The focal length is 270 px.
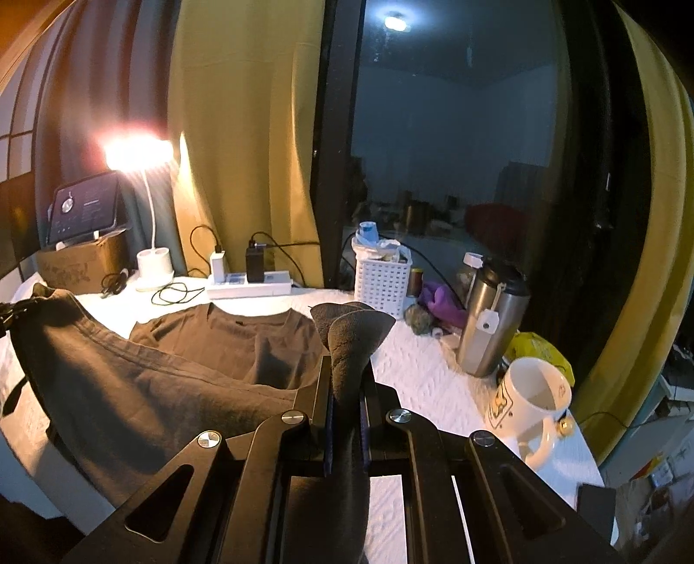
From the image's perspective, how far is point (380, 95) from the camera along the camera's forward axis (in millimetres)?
436

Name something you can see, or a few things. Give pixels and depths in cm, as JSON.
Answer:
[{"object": "white basket", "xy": [382, 282], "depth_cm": 47.1}, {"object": "steel flask", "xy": [490, 317], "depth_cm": 30.5}, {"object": "white mug", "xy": [529, 404], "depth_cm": 22.0}]

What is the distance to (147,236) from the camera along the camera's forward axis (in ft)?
1.764

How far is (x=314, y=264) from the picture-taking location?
22.21 inches

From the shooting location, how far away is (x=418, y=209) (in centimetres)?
56.9

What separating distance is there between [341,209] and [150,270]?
19.20 inches

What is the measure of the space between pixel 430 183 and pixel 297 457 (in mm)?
597

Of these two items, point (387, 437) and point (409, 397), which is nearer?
point (387, 437)

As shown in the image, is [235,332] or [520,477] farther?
[235,332]

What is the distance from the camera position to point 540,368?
275mm

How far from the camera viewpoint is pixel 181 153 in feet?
1.325

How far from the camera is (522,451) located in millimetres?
218

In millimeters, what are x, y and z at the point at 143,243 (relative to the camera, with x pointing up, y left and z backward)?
(141, 524, -544)

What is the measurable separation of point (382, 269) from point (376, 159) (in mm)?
248

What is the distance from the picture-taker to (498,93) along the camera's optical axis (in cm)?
42.0

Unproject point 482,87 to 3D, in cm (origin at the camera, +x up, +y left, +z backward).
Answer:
(48.7, -32.2, -41.3)

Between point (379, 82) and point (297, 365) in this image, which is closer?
point (297, 365)

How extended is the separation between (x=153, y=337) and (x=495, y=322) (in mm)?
524
